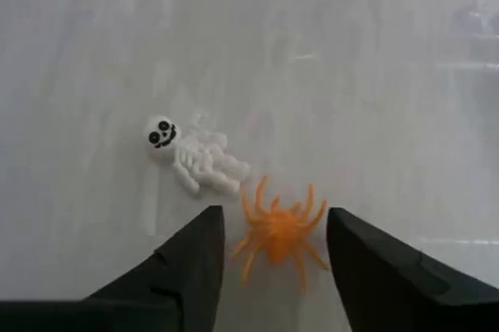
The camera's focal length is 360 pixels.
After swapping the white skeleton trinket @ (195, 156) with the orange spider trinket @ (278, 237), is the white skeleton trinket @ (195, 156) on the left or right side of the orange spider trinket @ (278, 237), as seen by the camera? right
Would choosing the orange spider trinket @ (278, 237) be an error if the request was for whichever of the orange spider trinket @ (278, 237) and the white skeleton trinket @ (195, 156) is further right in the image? no
